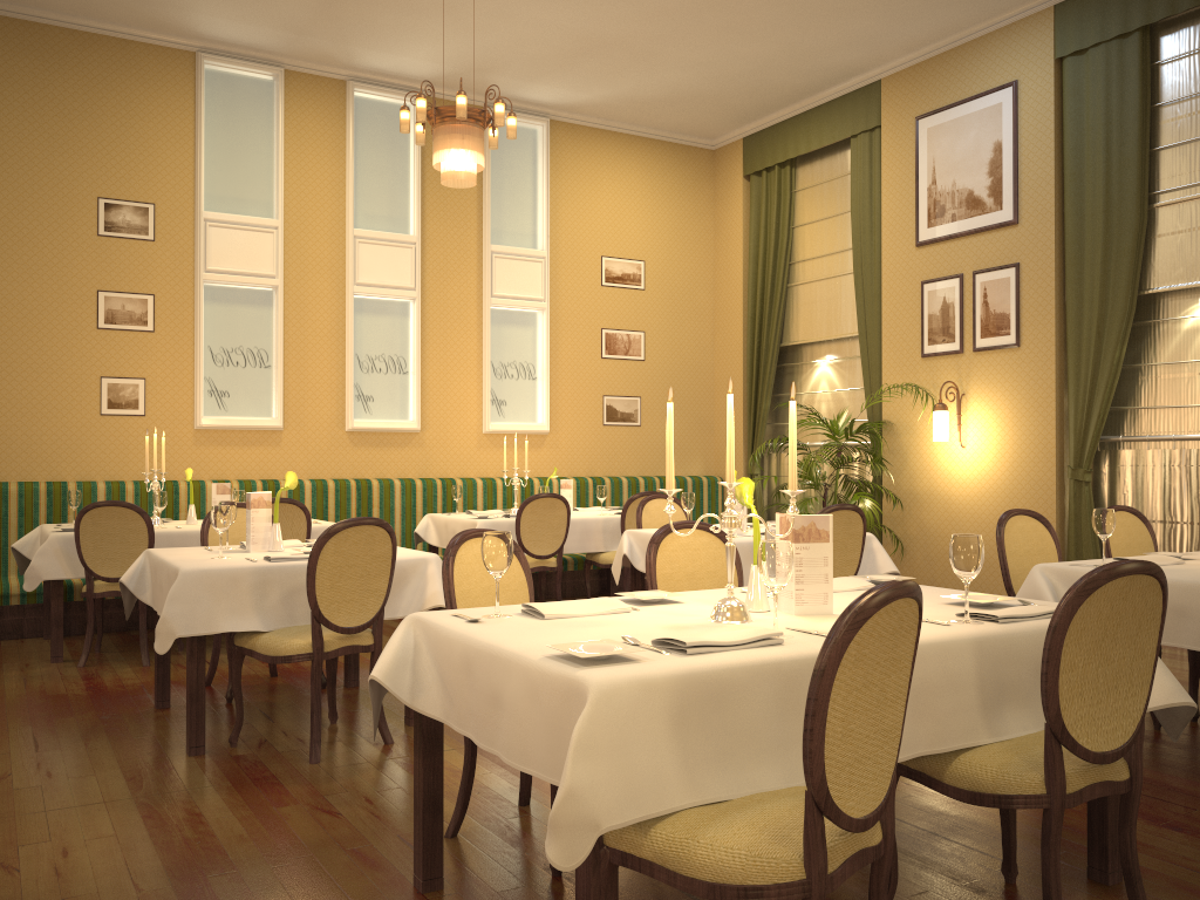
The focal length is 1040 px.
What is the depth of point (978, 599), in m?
3.02
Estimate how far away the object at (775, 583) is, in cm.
249.5
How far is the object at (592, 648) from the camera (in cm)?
221.9
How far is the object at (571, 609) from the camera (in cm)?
287.7
